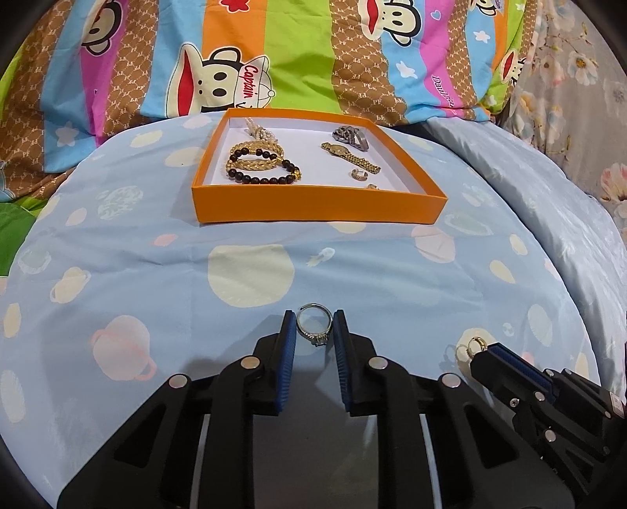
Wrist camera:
What depth would a depth sensor at the camera report for the spot at (254,308)? Reply in plain English.
Answer: The camera is 13.0 centimetres from the spot at (254,308).
distance camera the spot at (361,269)
Reply in plain English.
Answer: I'd say 15.9 centimetres.
whats closer to the camera the spot at (355,100) or the spot at (145,308)
Reply in plain English.
Answer: The spot at (145,308).
Give me the depth of the spot at (200,299). Reply in plain English.
Answer: Around 12.8 centimetres.
Measure how far the spot at (254,308) and the spot at (240,277) are from each other. Reply in plain English.
Answer: They're about 2.4 centimetres apart.
Give me the depth of the spot at (240,277). Reply in plain English.
Answer: Roughly 14.2 centimetres.
how far away is the spot at (200,299) from the spot at (361,269)
Reply in plain English.
Answer: It's about 10.3 centimetres.
distance the spot at (145,308) and the spot at (161,229)
Reply in plain English.
Answer: Roughly 6.7 centimetres.
